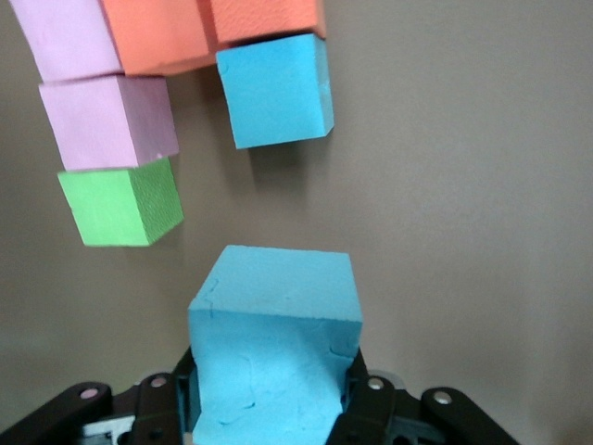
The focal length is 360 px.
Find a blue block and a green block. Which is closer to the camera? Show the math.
Blue block: at (273, 338), depth ≈ 12.2 cm
Green block: at (120, 203), depth ≈ 26.5 cm
Depths: 12.2 < 26.5
Answer: blue block
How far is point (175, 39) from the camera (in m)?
0.216
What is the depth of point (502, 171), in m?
0.269
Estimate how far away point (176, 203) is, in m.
0.317
